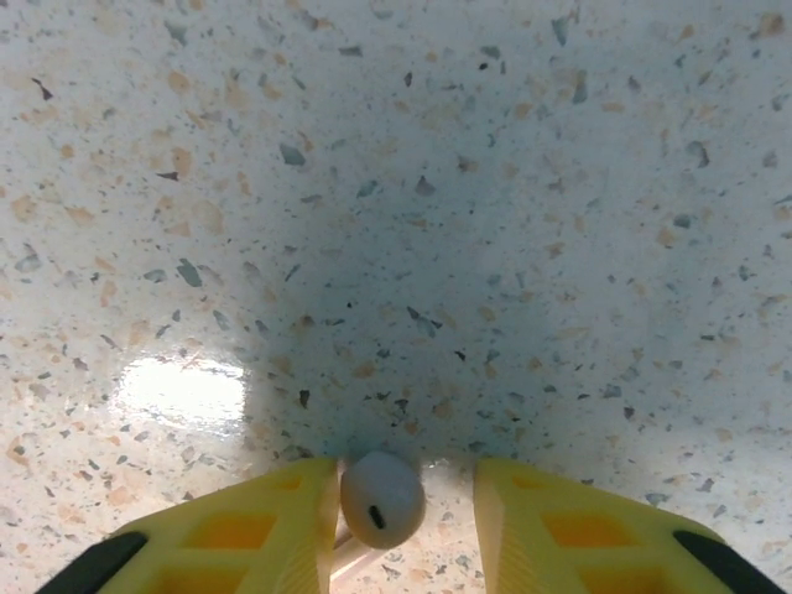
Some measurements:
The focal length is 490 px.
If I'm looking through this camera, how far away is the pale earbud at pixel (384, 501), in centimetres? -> 8.6cm.
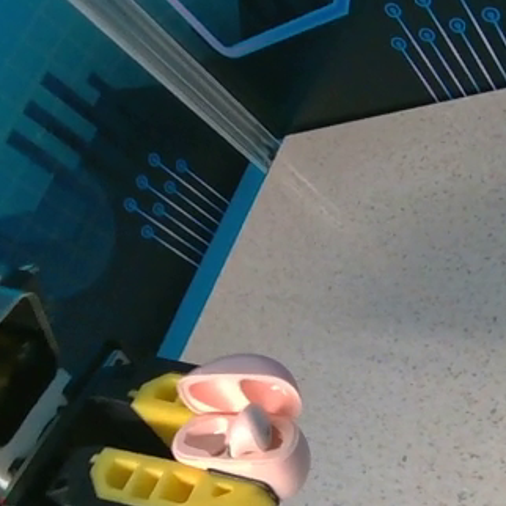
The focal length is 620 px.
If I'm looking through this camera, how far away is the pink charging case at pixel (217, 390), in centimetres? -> 21.8cm.
